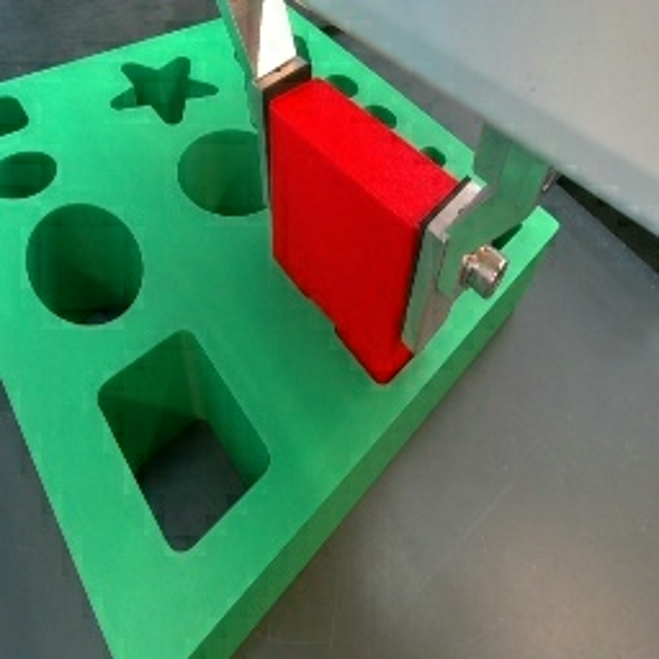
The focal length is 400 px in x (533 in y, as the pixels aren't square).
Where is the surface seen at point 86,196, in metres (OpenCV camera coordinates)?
(-0.099, -0.043, 0.168)

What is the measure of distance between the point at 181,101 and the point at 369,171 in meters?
0.177

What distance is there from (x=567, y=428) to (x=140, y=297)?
0.677ft

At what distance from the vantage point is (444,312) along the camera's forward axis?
123mm

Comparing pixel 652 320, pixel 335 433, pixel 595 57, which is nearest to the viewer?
pixel 595 57

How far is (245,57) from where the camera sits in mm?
127

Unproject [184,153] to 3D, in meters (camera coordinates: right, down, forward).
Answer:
(-0.066, -0.064, 0.191)

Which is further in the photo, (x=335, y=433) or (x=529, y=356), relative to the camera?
(x=529, y=356)

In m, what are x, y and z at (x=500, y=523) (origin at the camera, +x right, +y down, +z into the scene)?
(0.079, 0.064, 0.177)

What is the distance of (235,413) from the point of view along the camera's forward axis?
136mm

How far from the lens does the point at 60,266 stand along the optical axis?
0.173m

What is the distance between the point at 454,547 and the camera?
0.558 ft

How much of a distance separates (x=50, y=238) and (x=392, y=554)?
171 mm

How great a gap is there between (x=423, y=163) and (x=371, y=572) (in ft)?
0.388

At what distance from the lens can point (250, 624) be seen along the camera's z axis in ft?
0.439

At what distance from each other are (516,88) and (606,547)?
17.8 cm

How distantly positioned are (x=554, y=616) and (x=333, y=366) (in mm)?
120

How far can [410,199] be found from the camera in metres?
0.110

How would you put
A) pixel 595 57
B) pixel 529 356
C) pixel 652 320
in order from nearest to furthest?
pixel 595 57 → pixel 529 356 → pixel 652 320

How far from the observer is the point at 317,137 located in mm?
123

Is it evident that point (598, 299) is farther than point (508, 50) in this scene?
Yes

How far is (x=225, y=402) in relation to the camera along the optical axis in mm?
140

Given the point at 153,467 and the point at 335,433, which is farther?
the point at 153,467
